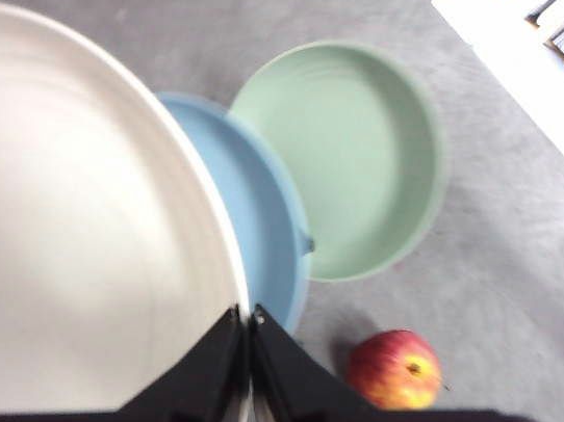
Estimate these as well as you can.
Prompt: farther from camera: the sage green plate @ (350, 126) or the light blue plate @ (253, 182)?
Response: The sage green plate

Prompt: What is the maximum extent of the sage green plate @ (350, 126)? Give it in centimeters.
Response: 18.9 cm

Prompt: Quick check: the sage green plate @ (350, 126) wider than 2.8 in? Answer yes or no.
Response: Yes

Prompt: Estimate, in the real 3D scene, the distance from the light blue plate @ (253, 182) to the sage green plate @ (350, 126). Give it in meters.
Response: 0.150 m

